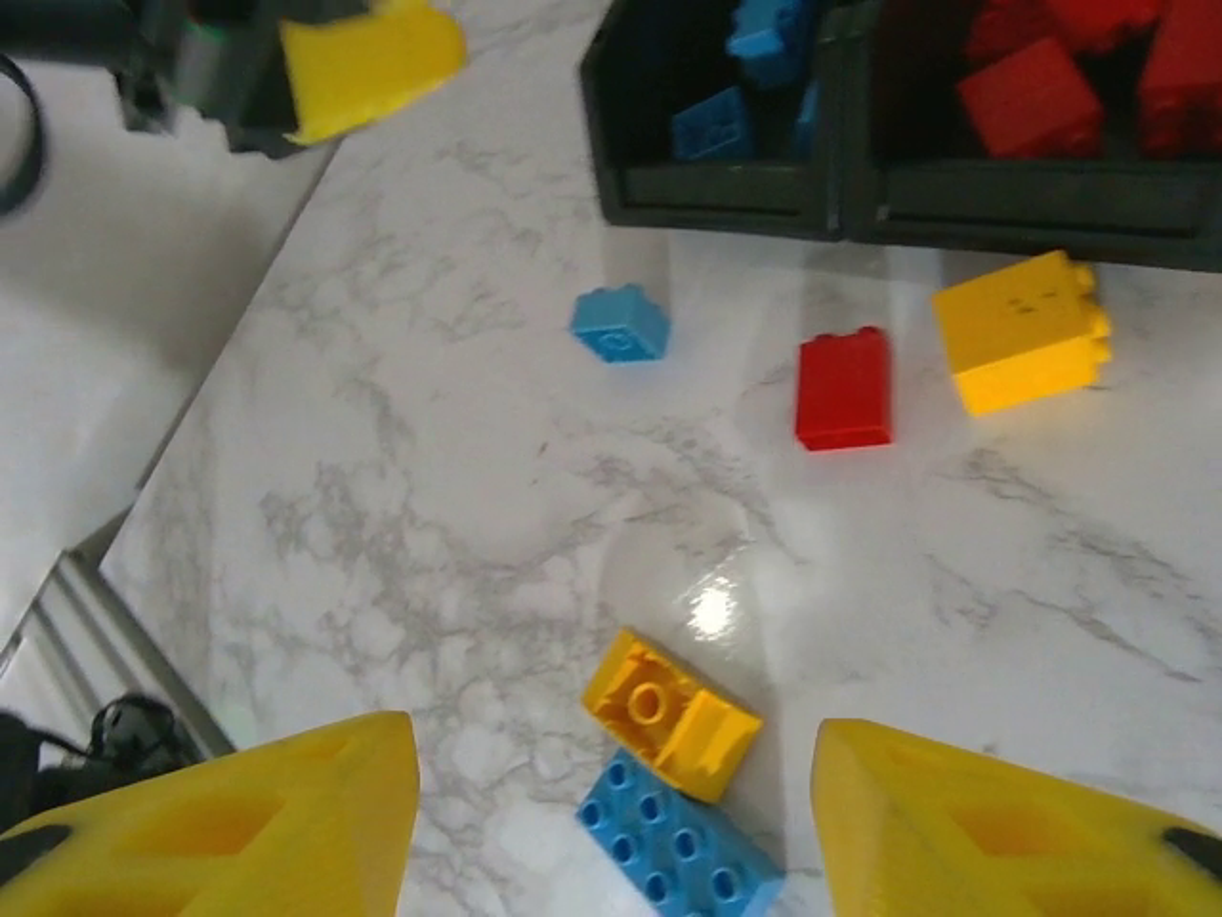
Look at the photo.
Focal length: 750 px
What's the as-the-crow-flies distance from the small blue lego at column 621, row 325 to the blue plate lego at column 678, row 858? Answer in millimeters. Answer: 198 mm
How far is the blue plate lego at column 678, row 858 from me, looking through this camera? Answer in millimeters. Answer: 226 mm
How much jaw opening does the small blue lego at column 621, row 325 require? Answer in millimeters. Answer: 44 mm
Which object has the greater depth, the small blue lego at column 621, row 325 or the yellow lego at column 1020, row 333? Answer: the small blue lego
